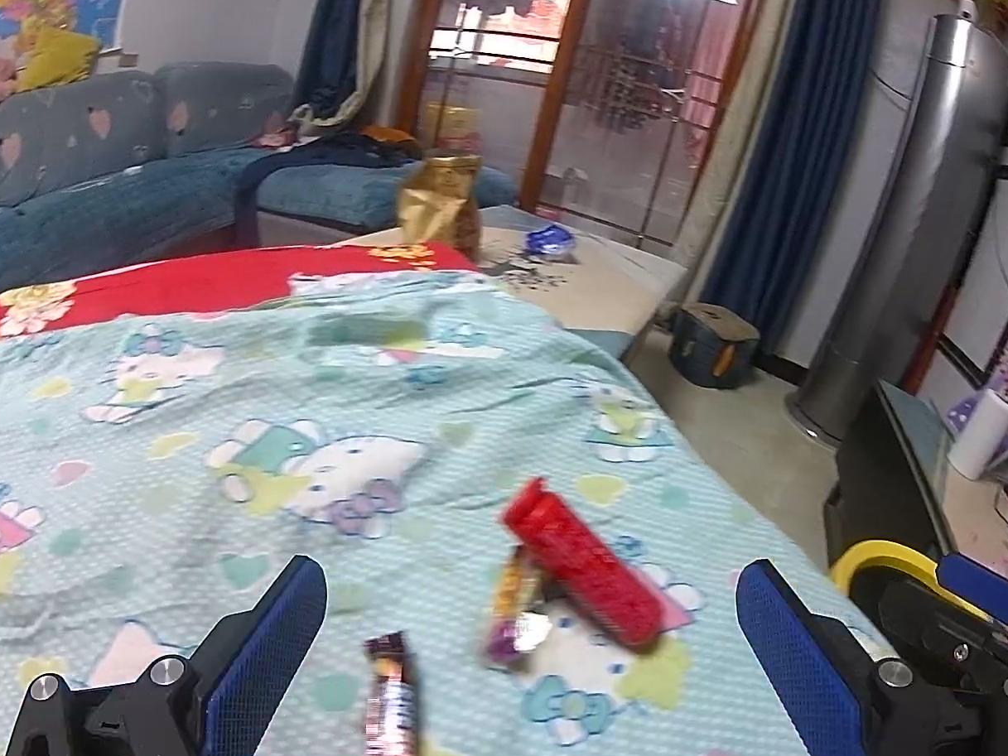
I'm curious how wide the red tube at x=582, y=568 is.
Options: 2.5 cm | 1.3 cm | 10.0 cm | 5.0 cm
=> 2.5 cm
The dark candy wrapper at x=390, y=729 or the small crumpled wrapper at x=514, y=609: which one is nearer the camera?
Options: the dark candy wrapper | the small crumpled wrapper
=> the dark candy wrapper
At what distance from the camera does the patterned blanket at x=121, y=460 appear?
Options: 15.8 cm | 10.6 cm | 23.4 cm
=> 23.4 cm
